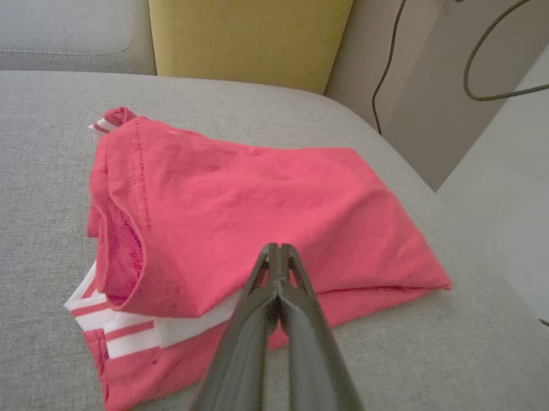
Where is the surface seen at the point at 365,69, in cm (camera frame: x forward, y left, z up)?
(46.5, -14.6, 21.7)

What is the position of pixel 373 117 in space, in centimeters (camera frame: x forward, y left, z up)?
(46.4, -15.9, 14.2)

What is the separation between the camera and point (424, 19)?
0.366 m

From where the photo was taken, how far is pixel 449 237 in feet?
0.828

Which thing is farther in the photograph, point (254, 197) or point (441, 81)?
point (441, 81)

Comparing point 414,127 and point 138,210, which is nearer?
point 138,210

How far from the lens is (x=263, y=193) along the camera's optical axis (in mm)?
185

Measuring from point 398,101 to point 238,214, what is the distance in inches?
14.17

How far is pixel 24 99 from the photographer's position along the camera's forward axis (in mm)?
265

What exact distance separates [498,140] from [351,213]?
1.630 ft

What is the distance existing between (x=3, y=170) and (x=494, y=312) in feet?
1.208

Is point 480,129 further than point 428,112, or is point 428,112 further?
point 480,129

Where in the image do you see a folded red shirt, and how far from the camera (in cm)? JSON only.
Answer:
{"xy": [253, 217], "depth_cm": 17.0}

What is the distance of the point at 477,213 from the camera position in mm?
543

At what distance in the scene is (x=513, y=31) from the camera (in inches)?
15.20

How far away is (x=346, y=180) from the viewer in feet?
0.713

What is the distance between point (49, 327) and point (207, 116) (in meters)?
0.242

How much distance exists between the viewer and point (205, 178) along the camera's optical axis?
186mm
